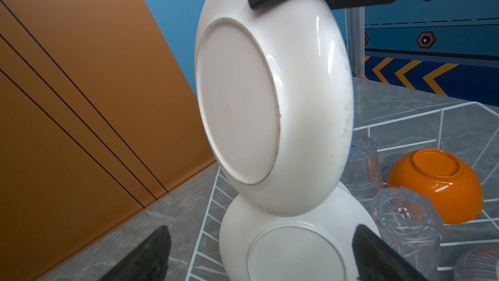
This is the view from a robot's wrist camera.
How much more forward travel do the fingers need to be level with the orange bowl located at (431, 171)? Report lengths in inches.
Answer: Something like 6.1 inches.
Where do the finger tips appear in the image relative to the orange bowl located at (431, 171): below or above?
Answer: The finger tips appear below the orange bowl located at (431, 171) in the image.
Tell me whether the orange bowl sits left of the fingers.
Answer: no
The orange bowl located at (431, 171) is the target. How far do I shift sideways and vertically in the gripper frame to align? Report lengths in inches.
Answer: It's 9.8 inches right and 3.5 inches down in the gripper's frame.
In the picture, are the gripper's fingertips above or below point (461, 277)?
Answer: In the picture, the gripper's fingertips are above point (461, 277).
